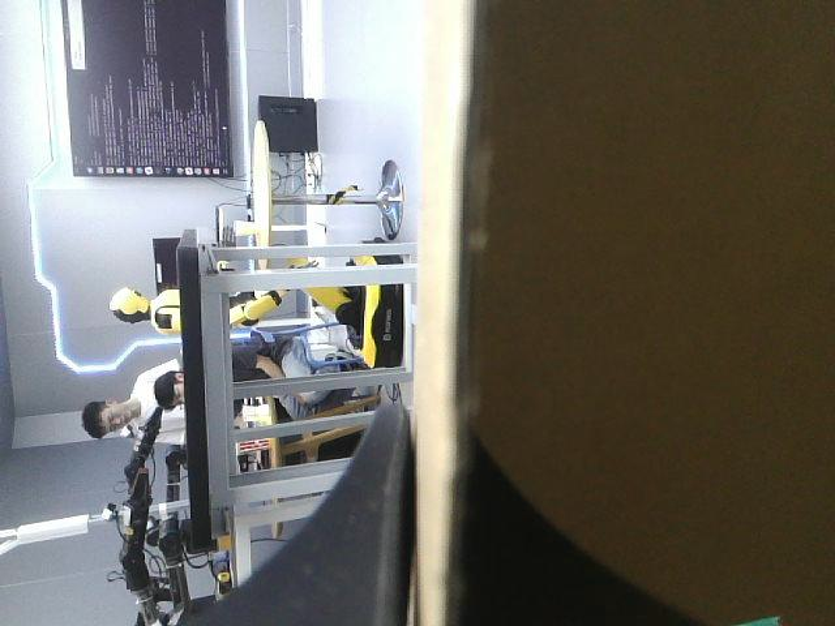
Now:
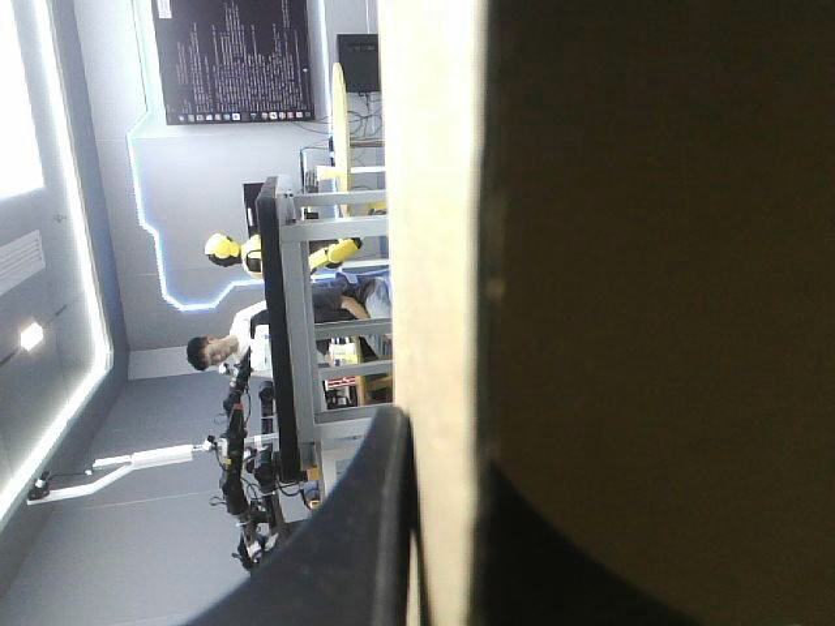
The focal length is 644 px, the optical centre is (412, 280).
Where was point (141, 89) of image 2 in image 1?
[47, 139]
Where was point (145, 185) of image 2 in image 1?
[45, 238]
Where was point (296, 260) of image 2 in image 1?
[217, 312]
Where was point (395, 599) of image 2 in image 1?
on the gripper
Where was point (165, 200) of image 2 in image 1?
[66, 254]
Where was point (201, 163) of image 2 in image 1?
[109, 217]
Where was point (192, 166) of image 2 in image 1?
[99, 219]
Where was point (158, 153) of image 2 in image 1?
[62, 205]
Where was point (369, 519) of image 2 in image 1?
on the gripper
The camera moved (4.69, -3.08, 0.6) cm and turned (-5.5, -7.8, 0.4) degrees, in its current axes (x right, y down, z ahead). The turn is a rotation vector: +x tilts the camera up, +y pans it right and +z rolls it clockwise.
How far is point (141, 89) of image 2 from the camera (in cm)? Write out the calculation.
Match in image 1: (47, 139)
Lens distortion: small
With the camera's turn undone = (47, 139) rotated by (5.5, 7.8, -0.4) degrees = (147, 86)
Shift in x = 147 - 141 = 6 px, too small to triangulate
Depth by eye ≈ 463.9 cm
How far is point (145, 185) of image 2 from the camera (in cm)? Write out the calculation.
Match in image 1: (45, 238)
Lens distortion: small
With the camera's turn undone = (45, 238) rotated by (5.5, 7.8, -0.4) degrees = (150, 182)
Shift in x = 150 - 145 = 5 px, too small to triangulate
Depth by eye ≈ 478.5 cm
